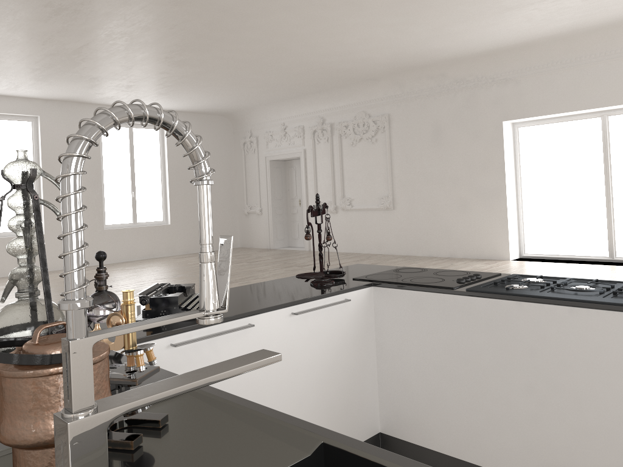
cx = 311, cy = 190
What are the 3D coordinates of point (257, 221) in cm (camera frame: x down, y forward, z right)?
(86, 1509, -151)

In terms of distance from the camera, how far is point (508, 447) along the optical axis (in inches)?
91.8

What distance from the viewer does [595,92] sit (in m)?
8.90

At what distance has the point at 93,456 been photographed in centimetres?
52

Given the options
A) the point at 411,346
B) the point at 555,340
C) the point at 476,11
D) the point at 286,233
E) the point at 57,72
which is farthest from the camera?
the point at 286,233

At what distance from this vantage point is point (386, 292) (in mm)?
2768

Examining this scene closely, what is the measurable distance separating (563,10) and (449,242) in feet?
16.2

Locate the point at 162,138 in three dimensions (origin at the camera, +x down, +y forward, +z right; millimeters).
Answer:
(-1378, 14203, -3944)

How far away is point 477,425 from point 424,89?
9.41m

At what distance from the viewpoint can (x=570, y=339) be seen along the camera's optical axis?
7.01ft

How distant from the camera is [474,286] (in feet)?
8.31

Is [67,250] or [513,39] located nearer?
[67,250]

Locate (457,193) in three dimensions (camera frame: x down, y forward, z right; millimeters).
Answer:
(63, 10712, 2914)

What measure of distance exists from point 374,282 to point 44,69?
8.64m

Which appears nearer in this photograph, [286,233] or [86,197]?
[86,197]

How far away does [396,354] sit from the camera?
8.98 ft

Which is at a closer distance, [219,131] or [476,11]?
[476,11]

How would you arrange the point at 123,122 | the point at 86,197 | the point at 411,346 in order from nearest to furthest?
the point at 123,122, the point at 411,346, the point at 86,197

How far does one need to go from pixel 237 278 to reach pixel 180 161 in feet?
19.4

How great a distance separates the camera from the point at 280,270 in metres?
10.2

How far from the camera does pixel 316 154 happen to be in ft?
44.1

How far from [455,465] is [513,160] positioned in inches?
339

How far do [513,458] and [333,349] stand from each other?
2.95ft
